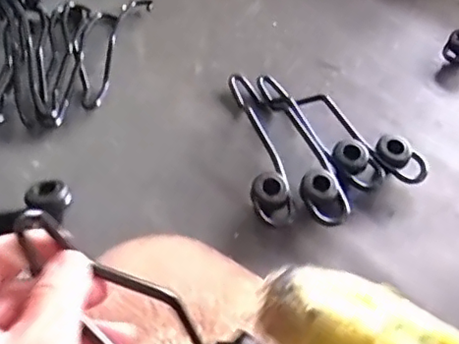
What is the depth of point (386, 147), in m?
0.535
